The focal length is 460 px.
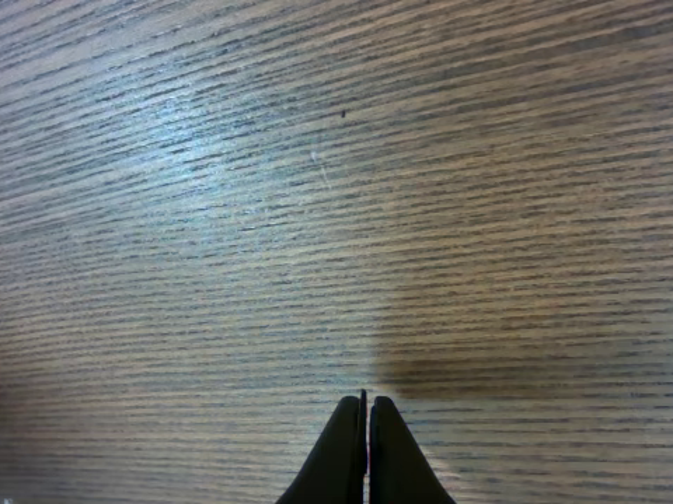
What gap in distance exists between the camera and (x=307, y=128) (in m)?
0.100

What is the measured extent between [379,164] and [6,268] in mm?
118

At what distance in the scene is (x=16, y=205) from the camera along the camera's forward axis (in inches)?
5.26

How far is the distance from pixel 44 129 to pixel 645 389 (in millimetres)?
157

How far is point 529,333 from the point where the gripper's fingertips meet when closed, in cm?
3.9

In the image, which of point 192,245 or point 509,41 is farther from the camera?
point 192,245

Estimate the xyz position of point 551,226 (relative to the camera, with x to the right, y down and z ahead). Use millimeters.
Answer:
(43, -5, 88)

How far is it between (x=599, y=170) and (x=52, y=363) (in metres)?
0.158

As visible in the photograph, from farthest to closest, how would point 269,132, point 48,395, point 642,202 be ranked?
point 48,395 > point 269,132 > point 642,202

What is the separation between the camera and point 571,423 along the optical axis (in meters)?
0.096

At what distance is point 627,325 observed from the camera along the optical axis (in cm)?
8.8

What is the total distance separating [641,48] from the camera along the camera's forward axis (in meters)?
0.076

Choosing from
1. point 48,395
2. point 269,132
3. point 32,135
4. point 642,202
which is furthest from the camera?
point 48,395

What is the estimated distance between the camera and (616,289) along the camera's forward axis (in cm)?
8.7

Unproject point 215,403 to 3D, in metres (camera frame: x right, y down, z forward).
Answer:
(-0.033, 0.042, 0.128)

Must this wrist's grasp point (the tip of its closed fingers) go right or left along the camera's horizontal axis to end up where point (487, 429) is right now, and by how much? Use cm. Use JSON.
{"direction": "right", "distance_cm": 2.9}

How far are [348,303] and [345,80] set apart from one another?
0.049 metres

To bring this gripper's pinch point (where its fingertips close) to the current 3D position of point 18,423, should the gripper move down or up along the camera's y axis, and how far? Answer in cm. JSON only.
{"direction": "down", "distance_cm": 2.2}

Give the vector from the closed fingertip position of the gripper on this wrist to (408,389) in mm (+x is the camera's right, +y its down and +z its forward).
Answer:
(11, -2, 12)

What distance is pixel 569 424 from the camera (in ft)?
0.317

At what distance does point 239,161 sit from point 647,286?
0.091 meters

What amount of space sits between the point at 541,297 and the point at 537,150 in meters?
0.030

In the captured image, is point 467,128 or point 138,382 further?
point 138,382

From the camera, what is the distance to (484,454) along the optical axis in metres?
0.105

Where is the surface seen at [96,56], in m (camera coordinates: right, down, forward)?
(-0.058, -0.047, 0.113)

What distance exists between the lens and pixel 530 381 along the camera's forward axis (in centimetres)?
9.7

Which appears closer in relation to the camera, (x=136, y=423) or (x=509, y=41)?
(x=509, y=41)
